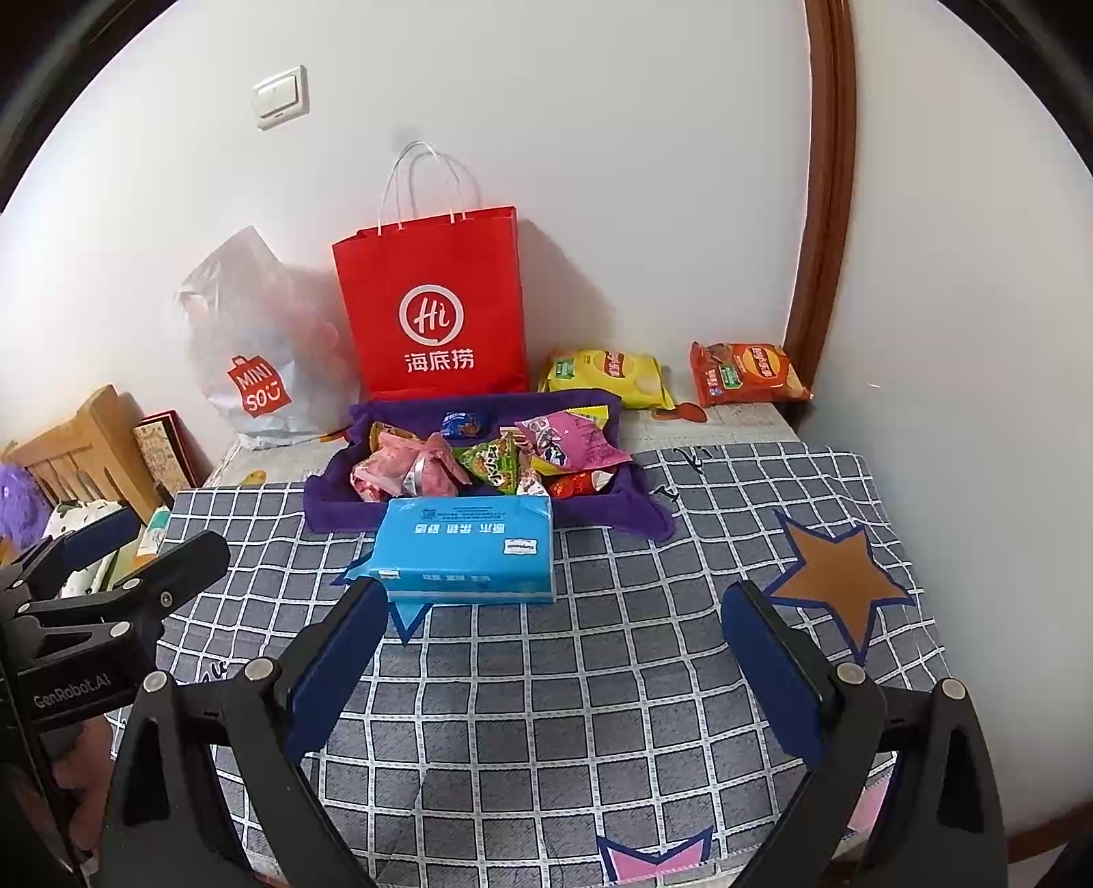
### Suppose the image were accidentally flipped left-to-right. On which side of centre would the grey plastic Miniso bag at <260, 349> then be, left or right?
Right

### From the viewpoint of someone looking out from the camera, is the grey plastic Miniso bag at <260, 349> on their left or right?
Left

